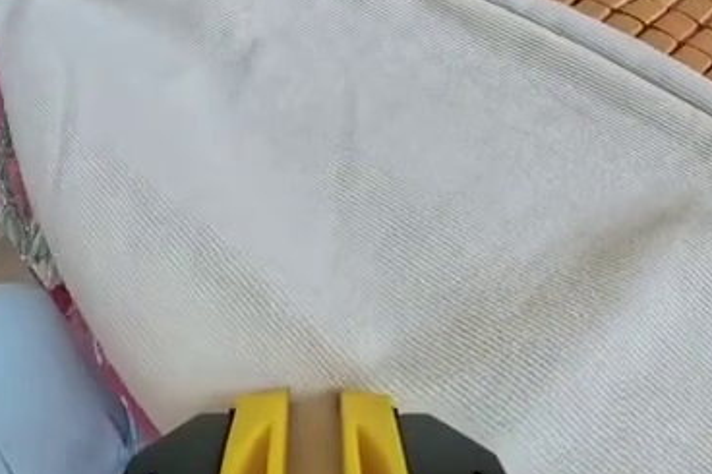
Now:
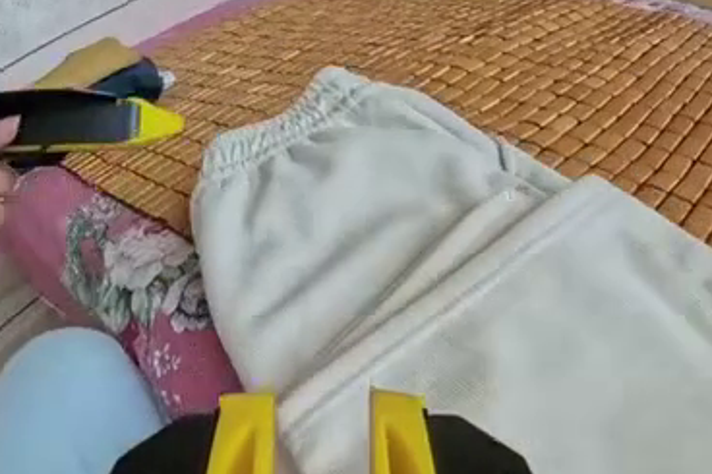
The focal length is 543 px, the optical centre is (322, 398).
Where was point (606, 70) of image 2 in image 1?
out of view
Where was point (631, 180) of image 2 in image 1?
out of view
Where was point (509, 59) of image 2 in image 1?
out of view
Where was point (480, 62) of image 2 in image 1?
out of view
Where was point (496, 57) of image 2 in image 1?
out of view
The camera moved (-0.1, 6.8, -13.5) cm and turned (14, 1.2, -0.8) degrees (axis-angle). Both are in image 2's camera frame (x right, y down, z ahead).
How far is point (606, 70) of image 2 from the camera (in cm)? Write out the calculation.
Same point in image 1: out of view, so can't triangulate
Depth by eye ≈ 54.7 cm
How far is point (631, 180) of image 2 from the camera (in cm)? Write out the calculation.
Same point in image 1: out of view, so can't triangulate
Depth by eye ≈ 40.3 cm
